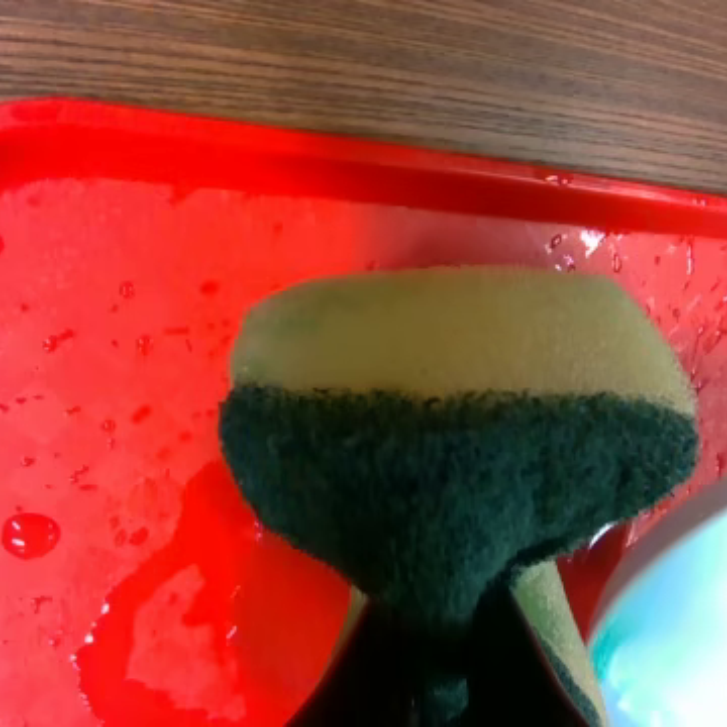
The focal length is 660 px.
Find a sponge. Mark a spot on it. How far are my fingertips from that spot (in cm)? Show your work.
Where the fingertips would meet: at (439, 597), depth ≈ 9.5 cm
Sponge: at (459, 406), depth ≈ 6.9 cm
Ahead = object depth - fingertip depth = 6.9 - 9.5 = -2.6 cm
Right of the fingertips ≈ 0.2 cm
Down from the fingertips ≈ -2.9 cm
Total distance = √(ahead² + right² + down²) = √((-2.6)² + 0.2² + (-2.9)²) = 3.9 cm
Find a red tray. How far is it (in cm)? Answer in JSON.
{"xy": [47, 255], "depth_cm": 14.4}
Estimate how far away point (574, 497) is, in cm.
7.3
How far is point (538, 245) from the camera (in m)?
0.21
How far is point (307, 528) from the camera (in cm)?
7.2
